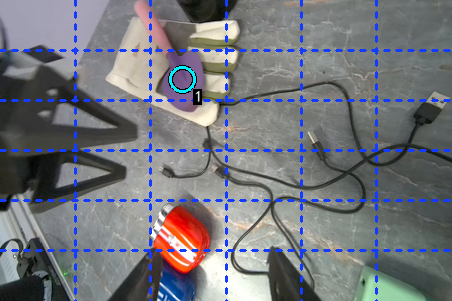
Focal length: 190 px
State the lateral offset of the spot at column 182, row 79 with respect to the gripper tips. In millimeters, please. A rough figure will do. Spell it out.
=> left: forty-five millimetres
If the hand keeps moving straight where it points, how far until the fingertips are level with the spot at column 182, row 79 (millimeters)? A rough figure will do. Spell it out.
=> two hundred thirty millimetres
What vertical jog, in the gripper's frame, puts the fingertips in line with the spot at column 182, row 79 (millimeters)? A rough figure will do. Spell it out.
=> up: forty-nine millimetres
